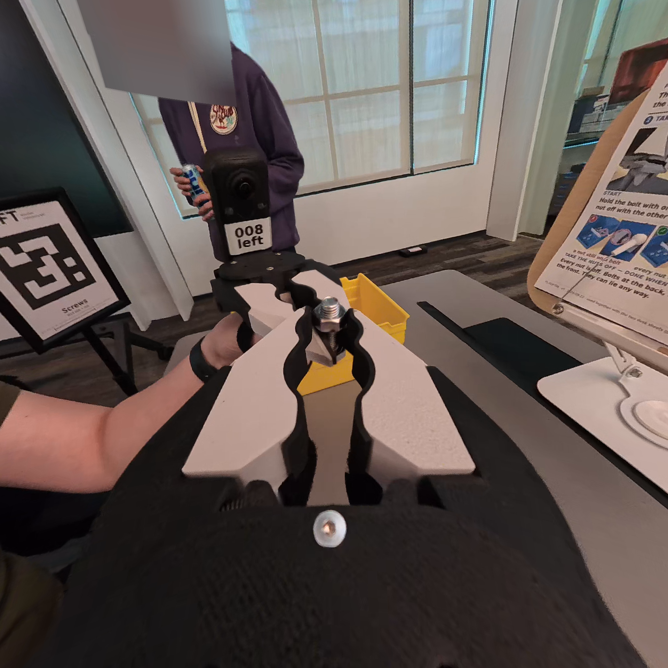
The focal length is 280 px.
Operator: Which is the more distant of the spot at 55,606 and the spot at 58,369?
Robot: the spot at 58,369
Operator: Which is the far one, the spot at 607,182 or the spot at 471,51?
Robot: the spot at 471,51
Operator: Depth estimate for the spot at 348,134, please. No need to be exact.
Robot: 255 centimetres
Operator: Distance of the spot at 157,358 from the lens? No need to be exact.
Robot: 198 centimetres
